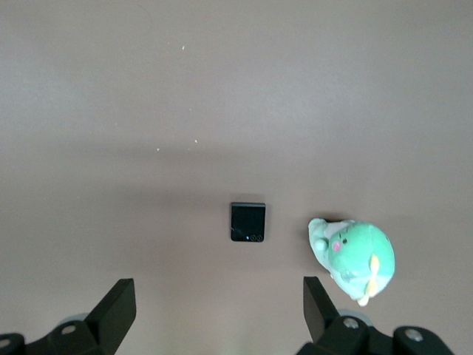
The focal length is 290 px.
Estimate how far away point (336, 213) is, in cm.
60.0
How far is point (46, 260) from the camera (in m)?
0.65
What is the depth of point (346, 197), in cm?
59.3
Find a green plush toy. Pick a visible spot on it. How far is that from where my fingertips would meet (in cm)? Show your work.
Where the fingertips would meet: at (219, 282), depth ≈ 16.4 cm
Green plush toy: at (353, 249), depth ≈ 44.5 cm
Ahead = object depth − fingertip depth = 44.5 − 16.4 = 28.1 cm
Right of the fingertips ≈ 19.1 cm
Down from the fingertips ≈ 5.1 cm
Total distance = √(ahead² + right² + down²) = √(28.1² + 19.1² + 5.1²) = 34.4 cm
